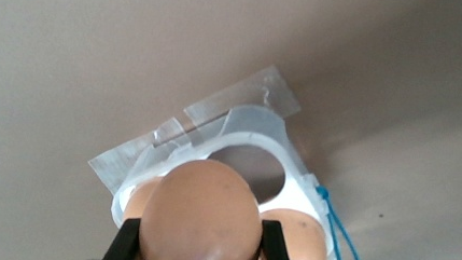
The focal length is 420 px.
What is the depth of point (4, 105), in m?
0.248
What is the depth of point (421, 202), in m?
0.248
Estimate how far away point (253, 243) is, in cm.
13.8
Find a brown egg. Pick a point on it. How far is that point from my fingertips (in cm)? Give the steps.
Where the fingertips would meet: at (204, 243), depth: about 16.4 cm
Brown egg: at (201, 230), depth: about 13.2 cm
Forward = object depth - fingertip depth = 13.2 - 16.4 = -3.2 cm
Right of the fingertips: about 0.1 cm
Down from the fingertips: about -1.6 cm
Distance = sqrt(forward^2 + right^2 + down^2) = sqrt((-3.2)^2 + 0.1^2 + (-1.6)^2) = 3.6 cm
